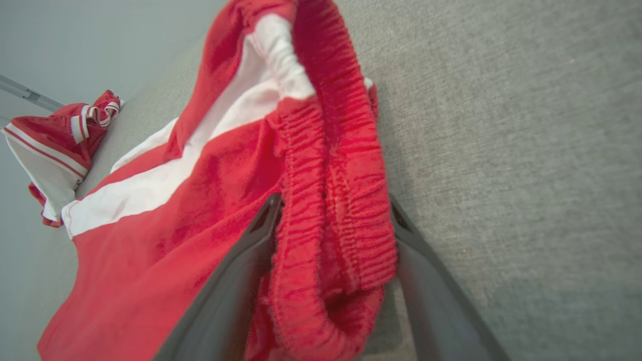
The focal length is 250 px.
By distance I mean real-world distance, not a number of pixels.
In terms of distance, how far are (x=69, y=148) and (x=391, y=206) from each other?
418mm

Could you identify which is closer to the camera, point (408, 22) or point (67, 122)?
point (408, 22)

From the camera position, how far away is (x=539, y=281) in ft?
0.21

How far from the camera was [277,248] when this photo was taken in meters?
0.08

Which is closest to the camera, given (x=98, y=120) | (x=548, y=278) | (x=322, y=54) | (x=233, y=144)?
(x=548, y=278)

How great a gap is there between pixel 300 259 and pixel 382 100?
2.95 inches

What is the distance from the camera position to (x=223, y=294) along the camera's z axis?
2.56 inches

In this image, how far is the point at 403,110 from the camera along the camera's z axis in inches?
3.96

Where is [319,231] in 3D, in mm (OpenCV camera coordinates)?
(0, 18, 81)

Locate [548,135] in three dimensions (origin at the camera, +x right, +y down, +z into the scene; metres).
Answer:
(0.069, -0.013, 0.072)

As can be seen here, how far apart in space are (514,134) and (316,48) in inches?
2.98

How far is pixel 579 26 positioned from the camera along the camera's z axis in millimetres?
76

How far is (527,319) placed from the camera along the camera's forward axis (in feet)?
0.21

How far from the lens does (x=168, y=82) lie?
0.968ft

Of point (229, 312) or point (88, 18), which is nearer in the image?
point (229, 312)

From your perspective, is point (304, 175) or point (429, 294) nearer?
point (429, 294)

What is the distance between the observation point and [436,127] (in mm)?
91

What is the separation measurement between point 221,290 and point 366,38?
0.421 feet

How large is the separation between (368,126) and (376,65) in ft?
0.14

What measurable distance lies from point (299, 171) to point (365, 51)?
0.247 ft

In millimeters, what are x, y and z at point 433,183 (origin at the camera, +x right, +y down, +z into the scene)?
(39, 2, 85)

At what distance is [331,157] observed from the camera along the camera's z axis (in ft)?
0.30

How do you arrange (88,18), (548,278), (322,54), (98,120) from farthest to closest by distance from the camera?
(88,18) > (98,120) > (322,54) > (548,278)
